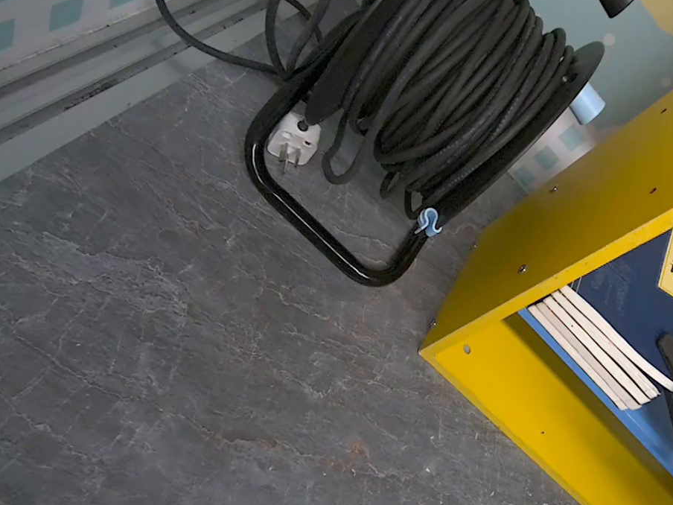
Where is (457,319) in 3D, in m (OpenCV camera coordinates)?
(0.118, 0.060, 0.468)

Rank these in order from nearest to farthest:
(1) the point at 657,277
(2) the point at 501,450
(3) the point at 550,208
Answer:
(1) the point at 657,277
(3) the point at 550,208
(2) the point at 501,450

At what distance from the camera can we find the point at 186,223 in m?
0.45

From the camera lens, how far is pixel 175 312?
416 millimetres

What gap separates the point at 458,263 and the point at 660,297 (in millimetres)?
241

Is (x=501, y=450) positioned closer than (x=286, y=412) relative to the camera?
No

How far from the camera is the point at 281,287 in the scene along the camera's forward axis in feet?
1.51

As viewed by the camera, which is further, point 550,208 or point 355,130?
point 550,208

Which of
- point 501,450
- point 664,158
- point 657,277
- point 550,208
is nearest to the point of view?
point 664,158

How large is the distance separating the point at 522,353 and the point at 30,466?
434 millimetres

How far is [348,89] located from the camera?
39.6 cm

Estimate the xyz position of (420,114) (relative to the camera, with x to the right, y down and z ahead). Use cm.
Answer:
(6.6, -9.7, 37.6)

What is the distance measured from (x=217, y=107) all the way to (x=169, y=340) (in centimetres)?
21.1

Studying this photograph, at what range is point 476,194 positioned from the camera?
0.36 meters

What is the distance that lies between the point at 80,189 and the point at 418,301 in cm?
29.2

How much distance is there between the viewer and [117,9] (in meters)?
0.55

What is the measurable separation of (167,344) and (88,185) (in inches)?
4.85

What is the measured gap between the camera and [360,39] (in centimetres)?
35.6

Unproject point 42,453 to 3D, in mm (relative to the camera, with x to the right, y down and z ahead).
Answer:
(-162, 110, 349)

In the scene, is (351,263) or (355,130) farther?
(351,263)

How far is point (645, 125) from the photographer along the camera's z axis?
397 mm

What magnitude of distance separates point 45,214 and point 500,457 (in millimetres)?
425

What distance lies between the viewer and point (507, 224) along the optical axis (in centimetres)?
54.4
